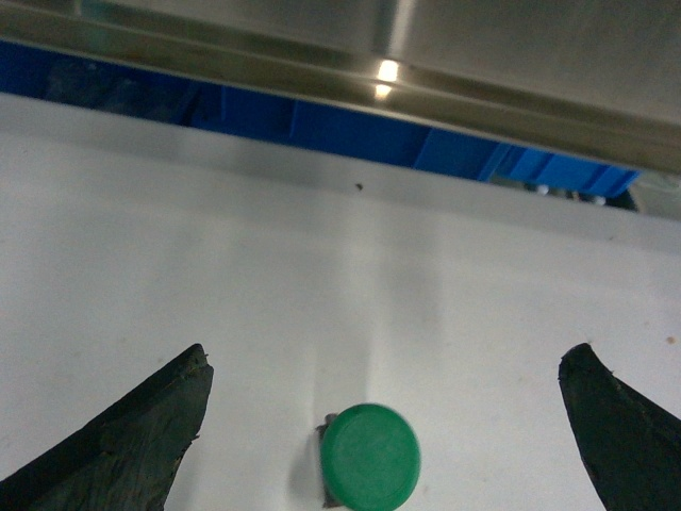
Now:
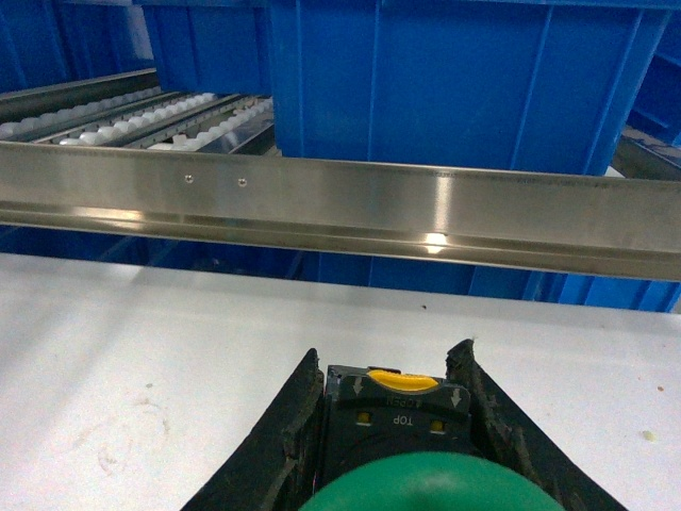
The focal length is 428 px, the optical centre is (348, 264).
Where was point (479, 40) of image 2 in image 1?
out of view
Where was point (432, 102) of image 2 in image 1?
out of view
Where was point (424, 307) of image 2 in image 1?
[359, 186]
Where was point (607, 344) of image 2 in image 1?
[613, 267]
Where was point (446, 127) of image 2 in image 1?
out of view
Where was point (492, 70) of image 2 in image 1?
out of view
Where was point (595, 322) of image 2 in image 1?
[602, 231]
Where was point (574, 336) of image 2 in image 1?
[571, 253]
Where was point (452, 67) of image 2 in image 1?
out of view
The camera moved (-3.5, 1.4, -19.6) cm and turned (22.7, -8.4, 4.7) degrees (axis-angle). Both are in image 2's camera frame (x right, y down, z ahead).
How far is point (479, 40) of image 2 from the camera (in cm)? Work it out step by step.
Match in image 1: out of view, so can't triangulate
Depth ≈ 34.6 cm
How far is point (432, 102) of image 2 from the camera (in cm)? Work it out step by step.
Match in image 1: out of view, so can't triangulate
Depth ≈ 37.8 cm
